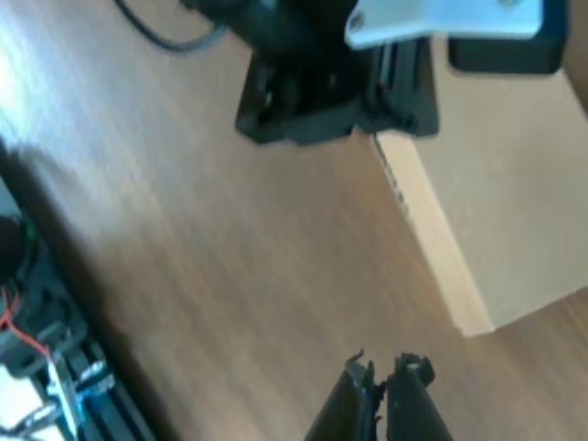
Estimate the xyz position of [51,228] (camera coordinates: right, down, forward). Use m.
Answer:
(-0.207, 0.006, 0.540)

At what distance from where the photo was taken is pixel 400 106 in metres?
0.224

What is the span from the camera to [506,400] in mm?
463

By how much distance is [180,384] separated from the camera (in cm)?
50.4

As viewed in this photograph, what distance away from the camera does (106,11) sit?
0.565m

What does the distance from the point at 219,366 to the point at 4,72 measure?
335 mm

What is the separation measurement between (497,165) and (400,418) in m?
0.323

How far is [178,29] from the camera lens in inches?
21.75

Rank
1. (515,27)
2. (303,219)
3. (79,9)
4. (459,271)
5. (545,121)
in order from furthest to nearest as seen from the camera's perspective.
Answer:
1. (79,9)
2. (303,219)
3. (545,121)
4. (459,271)
5. (515,27)

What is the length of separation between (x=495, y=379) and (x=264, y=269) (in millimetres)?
212

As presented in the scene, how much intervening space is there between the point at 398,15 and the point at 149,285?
38.1 cm

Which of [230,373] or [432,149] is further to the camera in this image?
[230,373]

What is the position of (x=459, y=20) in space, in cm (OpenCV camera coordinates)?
(5.5, -6.7, 18.5)

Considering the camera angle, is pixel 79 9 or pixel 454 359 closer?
pixel 454 359

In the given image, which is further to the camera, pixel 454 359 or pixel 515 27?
pixel 454 359

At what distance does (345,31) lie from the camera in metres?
0.209

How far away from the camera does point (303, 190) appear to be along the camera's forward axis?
512 millimetres

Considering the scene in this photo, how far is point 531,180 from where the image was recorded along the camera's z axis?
1.211 feet

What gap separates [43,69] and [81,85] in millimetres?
40

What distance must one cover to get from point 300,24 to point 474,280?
0.685ft

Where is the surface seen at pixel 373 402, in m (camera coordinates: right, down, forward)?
(0.012, 0.027, 0.087)

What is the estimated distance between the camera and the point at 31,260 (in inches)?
20.00

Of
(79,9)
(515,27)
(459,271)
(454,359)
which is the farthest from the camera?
(79,9)
